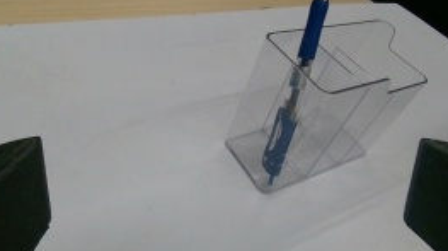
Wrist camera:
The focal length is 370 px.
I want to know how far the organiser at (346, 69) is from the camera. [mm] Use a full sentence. The organiser at (346, 69) sits 289 mm from the camera.
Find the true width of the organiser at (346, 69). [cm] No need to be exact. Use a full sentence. The organiser at (346, 69) is approximately 15 cm in width.
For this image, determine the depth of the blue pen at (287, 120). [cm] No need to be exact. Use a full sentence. From the viewpoint of this photo, the blue pen at (287, 120) is 24 cm away.
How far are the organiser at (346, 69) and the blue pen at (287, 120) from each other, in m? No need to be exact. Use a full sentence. A string stretched from the organiser at (346, 69) to the blue pen at (287, 120) would measure 0.09 m.
